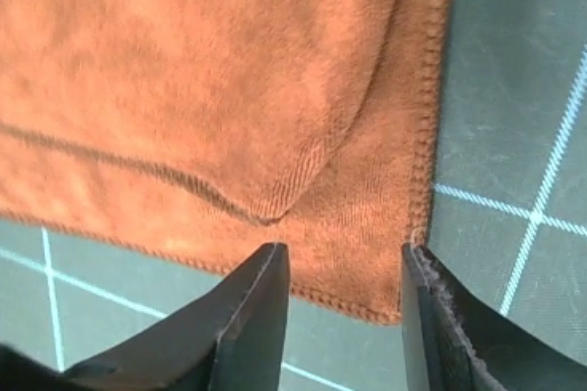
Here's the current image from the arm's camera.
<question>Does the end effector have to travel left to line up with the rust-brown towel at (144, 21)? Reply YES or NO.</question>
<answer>YES</answer>
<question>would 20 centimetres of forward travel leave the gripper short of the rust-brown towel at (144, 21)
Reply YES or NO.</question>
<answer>NO</answer>
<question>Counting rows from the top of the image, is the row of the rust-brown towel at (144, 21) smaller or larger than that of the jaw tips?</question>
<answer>smaller</answer>
